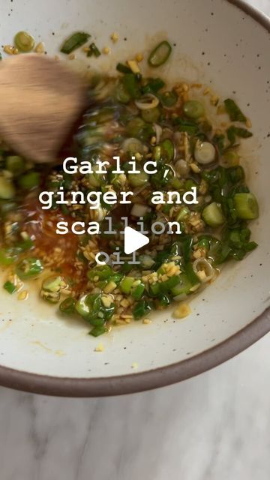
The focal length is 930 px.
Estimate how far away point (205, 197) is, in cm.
45.8
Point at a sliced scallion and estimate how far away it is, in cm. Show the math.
Pixel: (74, 42)
Edges: (61, 51), (87, 33)
Size in pixels = √((87 - 61)² + (51 - 33)²) = 32 px
Physical size ≈ 1.6 cm
Depth = focal length × physical size / size in pixels = 930 × 1.6 / 32 = 46.5 cm
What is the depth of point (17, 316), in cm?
43.5
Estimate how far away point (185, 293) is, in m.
0.429
